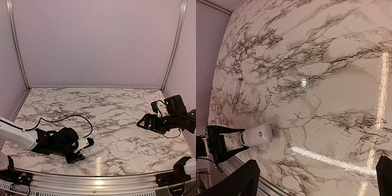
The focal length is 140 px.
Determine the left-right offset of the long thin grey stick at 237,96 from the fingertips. 26.7 centimeters left
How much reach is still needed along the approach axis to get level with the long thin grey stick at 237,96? Roughly 32.9 centimeters
